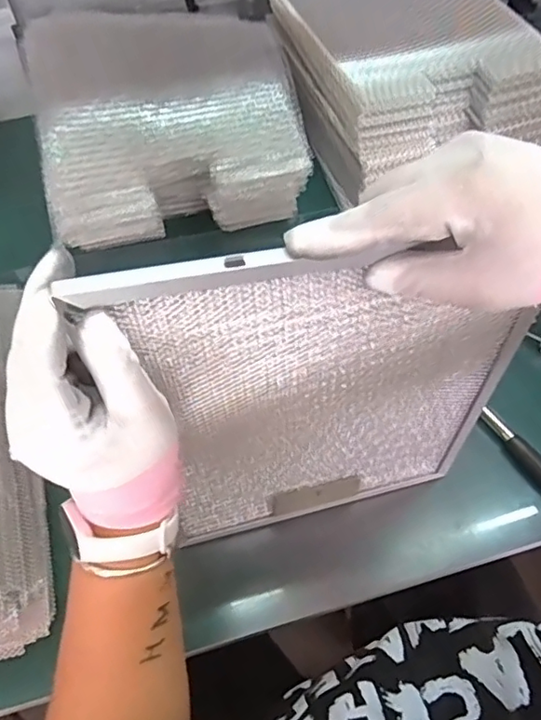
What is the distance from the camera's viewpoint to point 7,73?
855mm

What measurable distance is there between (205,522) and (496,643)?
293 mm

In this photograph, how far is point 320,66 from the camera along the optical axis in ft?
2.55

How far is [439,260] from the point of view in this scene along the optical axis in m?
0.28

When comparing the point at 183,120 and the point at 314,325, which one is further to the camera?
the point at 183,120

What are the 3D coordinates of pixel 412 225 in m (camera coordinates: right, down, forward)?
(0.063, -0.059, 0.264)

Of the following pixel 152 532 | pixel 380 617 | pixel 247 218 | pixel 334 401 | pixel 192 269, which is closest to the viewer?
pixel 192 269

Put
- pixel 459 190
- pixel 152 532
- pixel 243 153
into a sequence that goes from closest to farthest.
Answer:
pixel 459 190 < pixel 152 532 < pixel 243 153

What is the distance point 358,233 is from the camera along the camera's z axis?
0.896 ft

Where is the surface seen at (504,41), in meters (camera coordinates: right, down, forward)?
(0.305, -0.411, 0.792)

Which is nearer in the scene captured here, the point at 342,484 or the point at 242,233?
the point at 342,484

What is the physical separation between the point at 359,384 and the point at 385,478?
0.646ft

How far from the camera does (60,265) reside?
0.29 metres

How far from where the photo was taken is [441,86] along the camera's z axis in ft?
2.61

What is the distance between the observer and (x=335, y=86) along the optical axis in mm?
754

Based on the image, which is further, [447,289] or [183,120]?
[183,120]

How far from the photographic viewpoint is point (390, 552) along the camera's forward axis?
0.57 m

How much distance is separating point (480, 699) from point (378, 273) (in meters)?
0.24

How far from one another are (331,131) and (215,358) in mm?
563

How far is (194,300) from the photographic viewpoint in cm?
30.2

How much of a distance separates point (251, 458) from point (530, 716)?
0.26 meters

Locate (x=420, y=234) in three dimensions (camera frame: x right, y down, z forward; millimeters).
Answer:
(67, -55, 266)

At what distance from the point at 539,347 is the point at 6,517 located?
1.915ft
